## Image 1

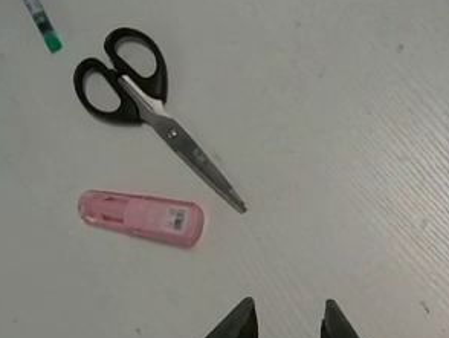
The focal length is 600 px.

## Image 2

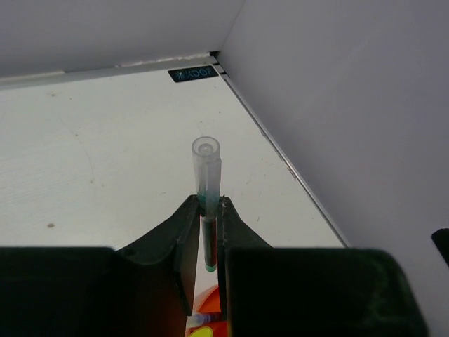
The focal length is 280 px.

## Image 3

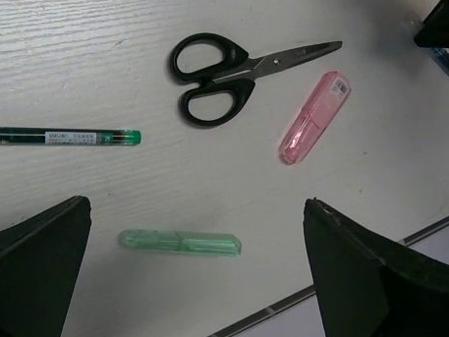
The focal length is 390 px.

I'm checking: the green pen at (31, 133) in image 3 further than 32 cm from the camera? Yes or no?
no
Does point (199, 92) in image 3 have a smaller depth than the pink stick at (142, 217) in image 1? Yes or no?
yes
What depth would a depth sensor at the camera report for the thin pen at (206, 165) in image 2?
12.1 cm
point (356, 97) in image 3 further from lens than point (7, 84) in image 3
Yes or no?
yes
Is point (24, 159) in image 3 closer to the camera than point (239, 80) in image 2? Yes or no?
yes
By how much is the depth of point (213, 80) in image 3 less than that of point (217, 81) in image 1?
13.8 cm
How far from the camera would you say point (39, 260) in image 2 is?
3.3 cm
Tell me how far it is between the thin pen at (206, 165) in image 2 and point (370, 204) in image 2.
45.3 cm
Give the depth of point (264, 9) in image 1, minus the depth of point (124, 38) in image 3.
17.1 cm
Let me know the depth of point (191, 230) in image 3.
28.4 cm
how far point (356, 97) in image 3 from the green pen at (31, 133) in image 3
26.5 cm
